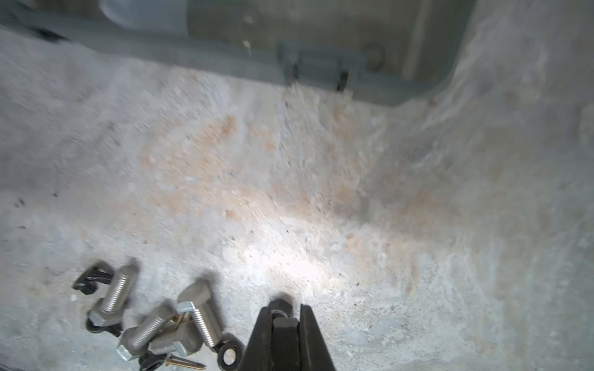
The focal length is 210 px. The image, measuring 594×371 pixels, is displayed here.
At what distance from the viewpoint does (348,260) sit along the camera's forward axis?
15.4cm

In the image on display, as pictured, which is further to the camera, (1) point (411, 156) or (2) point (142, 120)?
(2) point (142, 120)

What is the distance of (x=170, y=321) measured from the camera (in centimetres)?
19.3

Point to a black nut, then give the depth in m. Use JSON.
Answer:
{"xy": [281, 305], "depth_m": 0.168}

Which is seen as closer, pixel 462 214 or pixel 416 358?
pixel 462 214

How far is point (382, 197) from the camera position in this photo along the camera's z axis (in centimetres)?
14.2

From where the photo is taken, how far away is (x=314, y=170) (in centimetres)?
14.7

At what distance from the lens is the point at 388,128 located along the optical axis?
5.24 inches

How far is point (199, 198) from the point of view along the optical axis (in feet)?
0.554

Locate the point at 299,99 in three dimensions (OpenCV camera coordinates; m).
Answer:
(0.008, -0.064, 0.140)

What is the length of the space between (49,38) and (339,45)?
8.89 inches

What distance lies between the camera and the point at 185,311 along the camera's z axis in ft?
0.535

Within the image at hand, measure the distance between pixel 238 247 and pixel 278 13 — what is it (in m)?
0.156

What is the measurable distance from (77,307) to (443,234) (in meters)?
0.350

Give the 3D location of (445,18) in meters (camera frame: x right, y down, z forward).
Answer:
(0.089, -0.096, 0.117)

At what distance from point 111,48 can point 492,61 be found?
24.3 centimetres

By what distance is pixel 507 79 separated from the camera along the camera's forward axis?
117 millimetres

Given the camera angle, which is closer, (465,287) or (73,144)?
(465,287)
